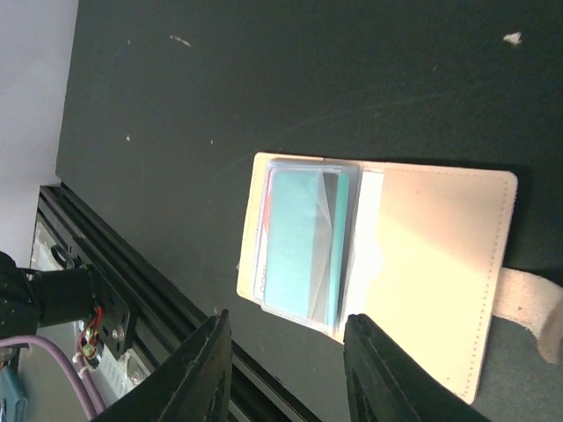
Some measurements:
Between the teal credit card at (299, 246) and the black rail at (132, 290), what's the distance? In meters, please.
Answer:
It's about 0.239 m.
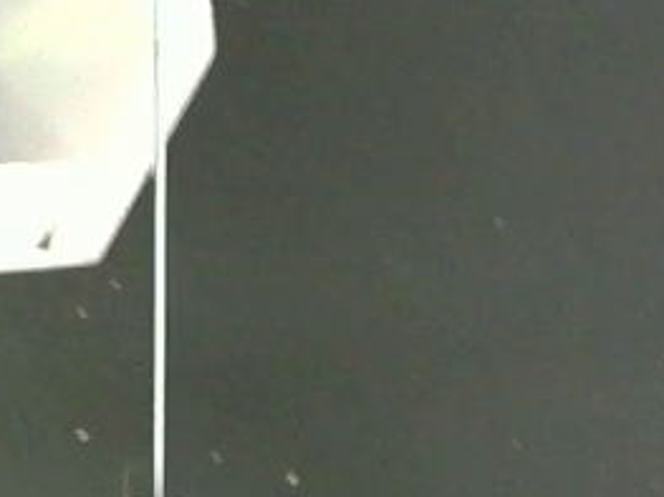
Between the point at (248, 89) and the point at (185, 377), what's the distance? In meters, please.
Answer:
It's about 0.092 m.
